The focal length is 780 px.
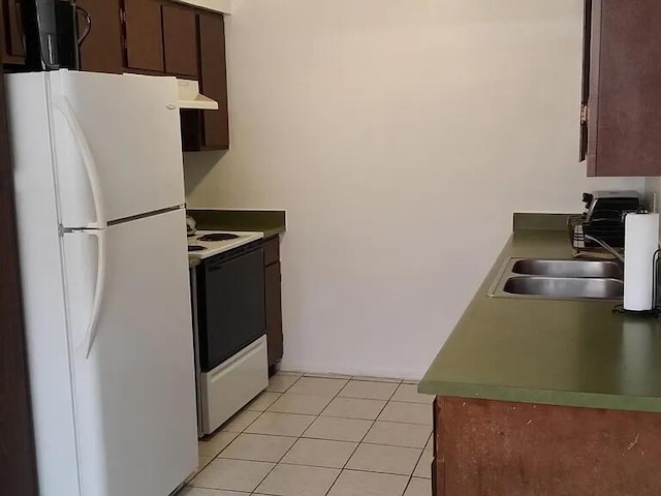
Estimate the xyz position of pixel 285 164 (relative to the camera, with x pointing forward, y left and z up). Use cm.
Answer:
(447, 26, 48)

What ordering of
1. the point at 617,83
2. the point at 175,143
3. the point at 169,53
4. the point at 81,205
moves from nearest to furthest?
the point at 617,83 → the point at 81,205 → the point at 175,143 → the point at 169,53

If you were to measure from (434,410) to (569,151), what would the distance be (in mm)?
2529

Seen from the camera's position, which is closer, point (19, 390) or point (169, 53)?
point (19, 390)

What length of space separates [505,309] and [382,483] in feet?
3.80

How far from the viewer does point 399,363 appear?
176 inches

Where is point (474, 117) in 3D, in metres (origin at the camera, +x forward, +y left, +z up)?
(4.11, -0.76, 0.69)

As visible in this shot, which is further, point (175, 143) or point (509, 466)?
point (175, 143)

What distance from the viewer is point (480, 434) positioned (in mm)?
1758

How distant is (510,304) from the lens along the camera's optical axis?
2.48 m

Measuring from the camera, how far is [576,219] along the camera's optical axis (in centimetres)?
399

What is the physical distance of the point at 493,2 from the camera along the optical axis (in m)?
3.99

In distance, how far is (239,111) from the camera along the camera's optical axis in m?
4.50

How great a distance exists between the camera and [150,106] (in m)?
2.85

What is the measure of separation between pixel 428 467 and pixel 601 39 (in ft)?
6.95

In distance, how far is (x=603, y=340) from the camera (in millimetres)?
2043

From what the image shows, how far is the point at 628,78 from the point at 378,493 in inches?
78.1

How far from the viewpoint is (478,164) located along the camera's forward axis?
414 centimetres

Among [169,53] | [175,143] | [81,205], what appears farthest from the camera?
[169,53]

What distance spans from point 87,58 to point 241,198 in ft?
5.12

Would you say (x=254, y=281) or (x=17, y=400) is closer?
(x=17, y=400)

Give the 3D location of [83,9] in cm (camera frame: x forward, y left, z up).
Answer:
(296, 94, 90)

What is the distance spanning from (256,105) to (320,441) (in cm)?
194
